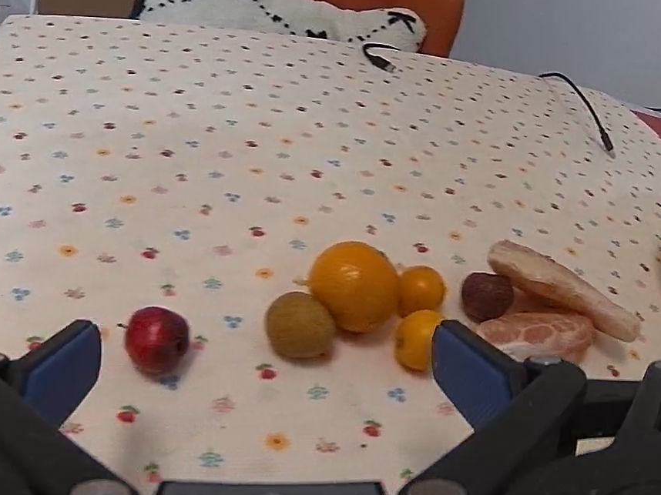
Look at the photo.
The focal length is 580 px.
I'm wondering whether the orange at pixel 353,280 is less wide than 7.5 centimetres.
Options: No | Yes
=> Yes
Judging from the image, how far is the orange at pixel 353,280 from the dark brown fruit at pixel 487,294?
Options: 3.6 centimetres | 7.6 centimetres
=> 7.6 centimetres
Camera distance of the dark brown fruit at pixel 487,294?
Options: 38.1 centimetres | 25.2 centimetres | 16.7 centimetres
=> 25.2 centimetres
